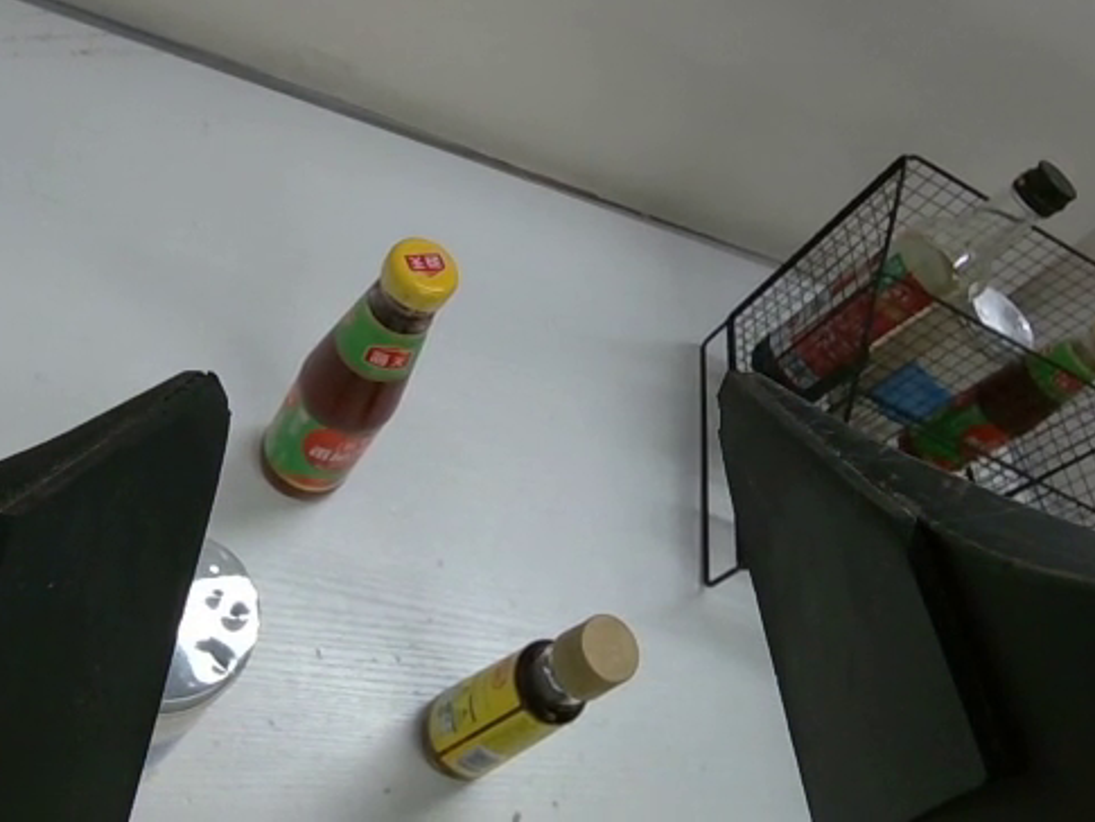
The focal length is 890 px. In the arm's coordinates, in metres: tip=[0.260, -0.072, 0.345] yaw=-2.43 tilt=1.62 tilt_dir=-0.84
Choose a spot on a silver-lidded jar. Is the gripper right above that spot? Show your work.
Silver-lidded jar: at (215, 642)
Going straight down, the gripper lands at: (147, 804)
Error right in the image: about -0.006 m, ignoring height (the point only appears right of the landing spot because of the viewpoint)
Error up in the image: about 0.019 m
Image right, in the arm's axes = (cos(yaw), sin(yaw)) = (cos(-2.43), sin(-2.43)) = (-0.757, -0.653)
Image up, in the arm's axes = (-sin(yaw), cos(yaw)) = (0.653, -0.757)
Move = error right * image right + error up * image up = -0.006 * (-0.757, -0.653) + 0.019 * (0.653, -0.757) = (0.017, -0.010) m
Target = tip + move = (0.260, -0.072) + (0.017, -0.010) = (0.277, -0.082) m
Distance to move = sqrt(0.017^2 + (-0.010)^2) = 0.01972 m
Lined up (within 0.02 m)? 0.01972 < 0.02, so yes
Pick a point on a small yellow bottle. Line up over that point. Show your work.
Small yellow bottle: at (522, 698)
Going straight down, the gripper lands at: (147, 804)
Error right in the image: about 0.132 m
Error up in the image: about 0.034 m
Image right, in the arm's axes = (cos(yaw), sin(yaw)) = (cos(-2.43), sin(-2.43)) = (-0.757, -0.653)
Image up, in the arm's axes = (-sin(yaw), cos(yaw)) = (0.653, -0.757)
Move = error right * image right + error up * image up = 0.132 * (-0.757, -0.653) + 0.034 * (0.653, -0.757) = (-0.078, -0.112) m
Target = tip + move = (0.260, -0.072) + (-0.078, -0.112) = (0.182, -0.184) m
Distance to move = sqrt((-0.078)^2 + (-0.112)^2) = 0.136 m
Lined up before moving (within 0.02 m)? 0.136 >= 0.02, so no
